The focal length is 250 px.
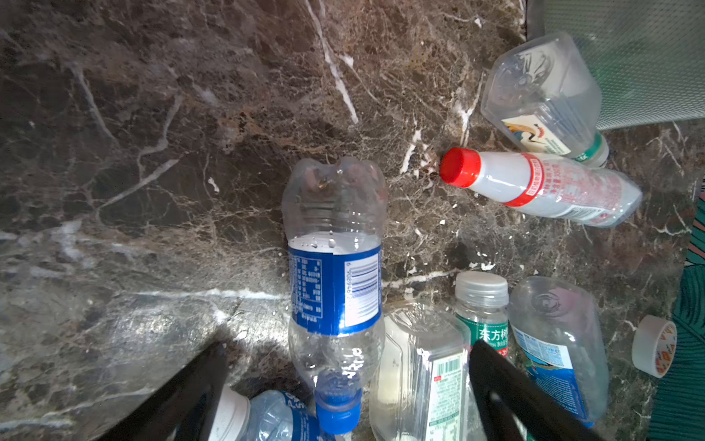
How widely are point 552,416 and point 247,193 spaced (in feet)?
0.542

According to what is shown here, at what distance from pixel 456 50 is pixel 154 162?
249mm

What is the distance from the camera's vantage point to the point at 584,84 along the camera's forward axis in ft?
0.662

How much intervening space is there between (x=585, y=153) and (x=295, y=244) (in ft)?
0.971

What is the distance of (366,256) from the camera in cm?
13.4

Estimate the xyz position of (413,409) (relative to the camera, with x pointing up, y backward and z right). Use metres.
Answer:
(-0.122, -0.164, 0.045)

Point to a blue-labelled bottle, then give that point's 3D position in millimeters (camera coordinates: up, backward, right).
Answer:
(333, 285), at (-36, -130, -6)

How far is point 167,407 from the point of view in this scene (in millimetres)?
65

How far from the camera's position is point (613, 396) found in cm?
40.3

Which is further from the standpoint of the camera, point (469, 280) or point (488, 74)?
point (488, 74)

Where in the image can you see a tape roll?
(654, 346)

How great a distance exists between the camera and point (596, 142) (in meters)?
0.245

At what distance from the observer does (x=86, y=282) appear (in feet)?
0.443

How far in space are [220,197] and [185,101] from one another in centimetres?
5.6

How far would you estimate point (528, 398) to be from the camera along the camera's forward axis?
0.218 ft

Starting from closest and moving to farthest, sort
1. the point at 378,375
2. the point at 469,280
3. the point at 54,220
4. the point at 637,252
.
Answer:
1. the point at 54,220
2. the point at 378,375
3. the point at 469,280
4. the point at 637,252

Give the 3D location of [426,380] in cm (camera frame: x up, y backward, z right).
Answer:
(-10.0, -15.9, 5.2)

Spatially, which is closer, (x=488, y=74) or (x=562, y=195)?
(x=562, y=195)

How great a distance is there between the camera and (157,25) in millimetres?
138
